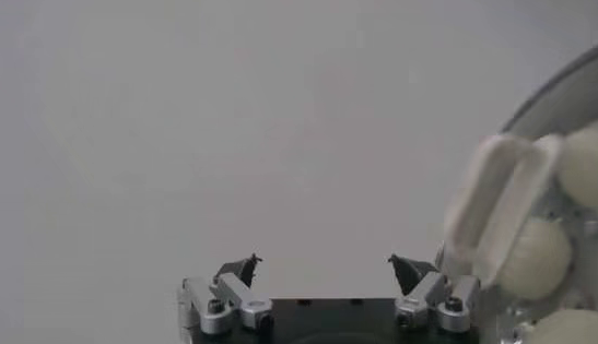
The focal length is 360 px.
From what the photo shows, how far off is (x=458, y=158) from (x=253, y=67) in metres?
0.362

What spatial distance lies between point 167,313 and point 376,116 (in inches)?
17.31

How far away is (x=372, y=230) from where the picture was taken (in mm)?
566

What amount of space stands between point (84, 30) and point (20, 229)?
0.995 ft

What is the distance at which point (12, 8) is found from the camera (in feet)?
1.725

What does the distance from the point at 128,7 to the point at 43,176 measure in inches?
10.97

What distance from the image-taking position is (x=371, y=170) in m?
0.572

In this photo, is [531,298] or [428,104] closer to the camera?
[531,298]

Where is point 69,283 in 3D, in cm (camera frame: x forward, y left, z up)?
(51.4, 33.0, -16.0)

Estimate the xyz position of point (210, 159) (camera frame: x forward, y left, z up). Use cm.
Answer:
(54.8, 13.4, 1.8)

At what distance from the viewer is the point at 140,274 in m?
0.526

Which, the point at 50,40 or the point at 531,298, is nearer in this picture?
the point at 531,298

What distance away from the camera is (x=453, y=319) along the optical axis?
5.94 inches

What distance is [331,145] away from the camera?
22.40 inches

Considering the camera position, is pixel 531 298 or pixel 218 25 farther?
pixel 218 25

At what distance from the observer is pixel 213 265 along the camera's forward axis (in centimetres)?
53.9

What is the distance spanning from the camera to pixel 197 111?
1.804 feet

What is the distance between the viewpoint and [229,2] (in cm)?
56.6

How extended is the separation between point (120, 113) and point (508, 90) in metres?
0.623

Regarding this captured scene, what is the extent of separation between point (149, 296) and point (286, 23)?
46.6 centimetres

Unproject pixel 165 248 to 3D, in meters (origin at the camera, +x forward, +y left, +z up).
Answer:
(0.532, 0.197, -0.113)
